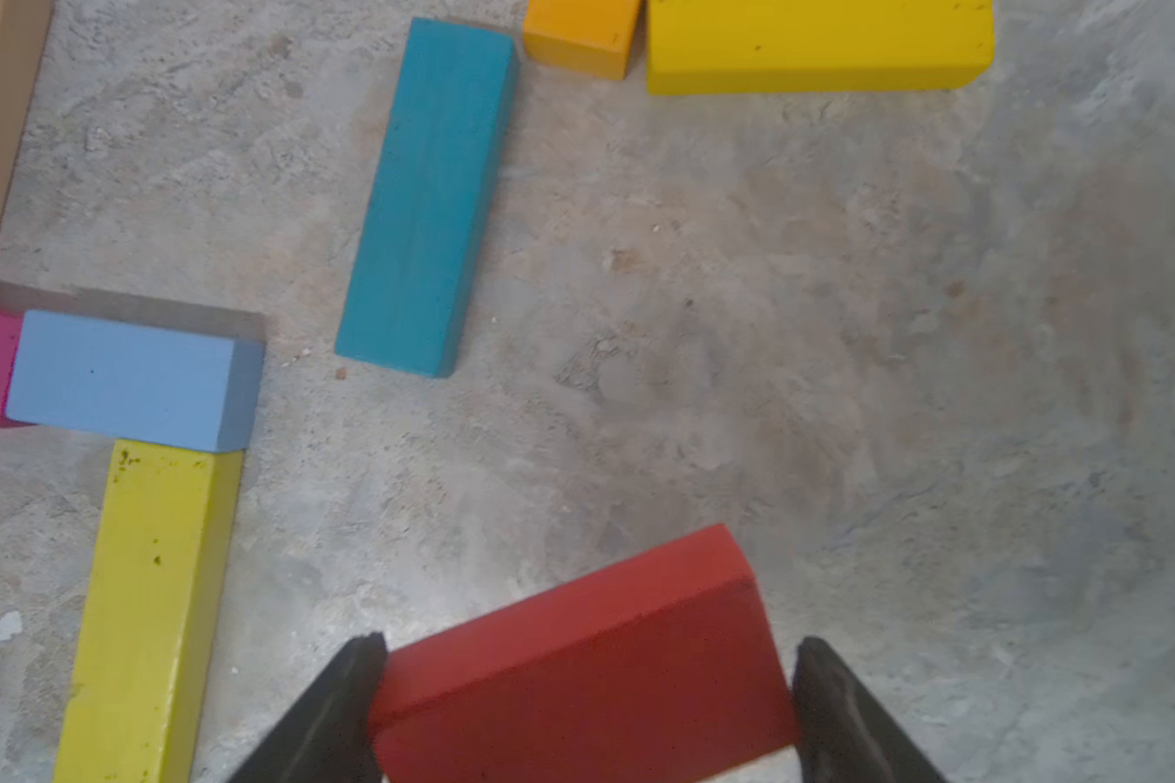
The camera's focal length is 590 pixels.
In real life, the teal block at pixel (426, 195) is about 9.0 cm long.
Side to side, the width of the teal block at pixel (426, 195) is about 3.1 cm.
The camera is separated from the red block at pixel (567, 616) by 8.8 cm.
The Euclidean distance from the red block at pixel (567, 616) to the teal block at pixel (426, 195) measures 10.9 cm.
